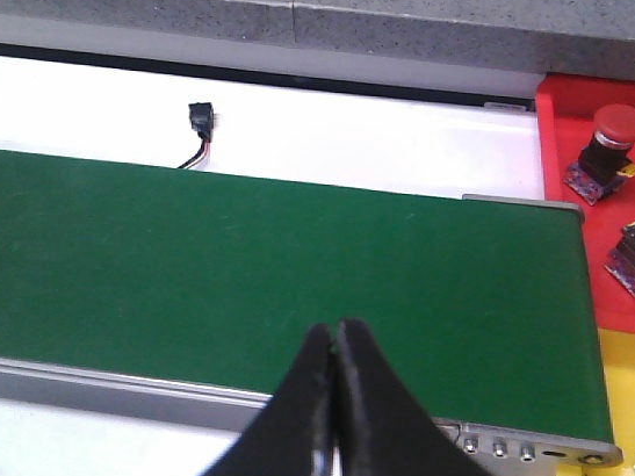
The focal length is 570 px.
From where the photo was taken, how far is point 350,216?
14.68 inches

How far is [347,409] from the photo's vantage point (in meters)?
0.087

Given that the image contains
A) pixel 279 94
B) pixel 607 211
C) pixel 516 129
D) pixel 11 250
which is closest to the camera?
pixel 11 250

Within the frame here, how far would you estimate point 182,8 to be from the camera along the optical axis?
491 mm

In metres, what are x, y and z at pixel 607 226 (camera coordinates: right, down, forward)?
(0.225, -0.009, 0.440)

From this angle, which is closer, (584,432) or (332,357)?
(332,357)

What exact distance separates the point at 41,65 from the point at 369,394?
604mm

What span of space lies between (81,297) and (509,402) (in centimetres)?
24.7

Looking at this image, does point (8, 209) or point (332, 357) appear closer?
point (332, 357)

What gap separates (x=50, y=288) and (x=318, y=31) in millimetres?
293

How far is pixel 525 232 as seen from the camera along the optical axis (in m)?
0.362

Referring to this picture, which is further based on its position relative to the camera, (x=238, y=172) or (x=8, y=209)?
(x=238, y=172)

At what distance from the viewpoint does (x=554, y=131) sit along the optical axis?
1.521ft

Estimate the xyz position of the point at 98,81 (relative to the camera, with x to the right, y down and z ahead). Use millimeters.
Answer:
(-215, -153, 564)

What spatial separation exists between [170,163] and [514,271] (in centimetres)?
30.3

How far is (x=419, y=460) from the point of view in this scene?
0.227ft

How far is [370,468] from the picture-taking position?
6.8 centimetres

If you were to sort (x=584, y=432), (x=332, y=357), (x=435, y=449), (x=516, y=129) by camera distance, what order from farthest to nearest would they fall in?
(x=516, y=129)
(x=584, y=432)
(x=332, y=357)
(x=435, y=449)

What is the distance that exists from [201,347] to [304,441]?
260mm

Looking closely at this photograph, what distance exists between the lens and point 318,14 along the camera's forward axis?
469 mm

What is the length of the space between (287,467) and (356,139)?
0.458 m

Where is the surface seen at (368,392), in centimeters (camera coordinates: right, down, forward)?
(0.8, 2.3, 8.6)

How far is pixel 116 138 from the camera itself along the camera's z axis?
51.9 cm
